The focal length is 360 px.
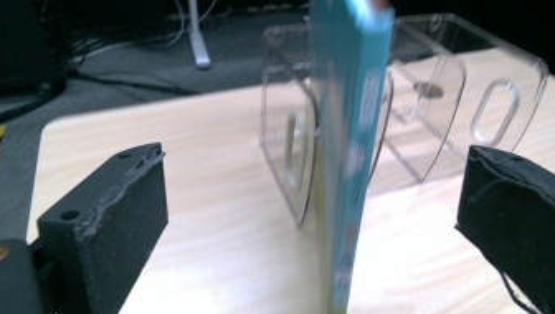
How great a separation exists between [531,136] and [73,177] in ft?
1.896

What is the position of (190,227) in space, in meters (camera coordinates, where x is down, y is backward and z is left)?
(0.067, -0.349, 0.083)

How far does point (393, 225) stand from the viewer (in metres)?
0.363

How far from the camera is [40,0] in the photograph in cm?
165.4

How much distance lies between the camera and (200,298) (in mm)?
298

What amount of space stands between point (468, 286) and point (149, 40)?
2.062m

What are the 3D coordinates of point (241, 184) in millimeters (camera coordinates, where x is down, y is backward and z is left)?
(29, -393, 39)

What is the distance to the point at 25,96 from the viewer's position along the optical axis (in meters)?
1.566

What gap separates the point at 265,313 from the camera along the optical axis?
292 mm

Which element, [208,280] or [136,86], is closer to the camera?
[208,280]

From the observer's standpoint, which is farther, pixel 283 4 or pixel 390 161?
pixel 283 4

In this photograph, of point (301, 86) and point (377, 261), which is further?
point (377, 261)

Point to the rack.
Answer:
(460, 101)

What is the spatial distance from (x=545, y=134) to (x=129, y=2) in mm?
1928

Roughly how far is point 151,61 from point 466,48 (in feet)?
5.618

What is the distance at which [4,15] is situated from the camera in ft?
4.461

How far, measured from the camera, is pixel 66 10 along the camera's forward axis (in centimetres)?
190.5

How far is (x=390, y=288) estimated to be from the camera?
0.314m
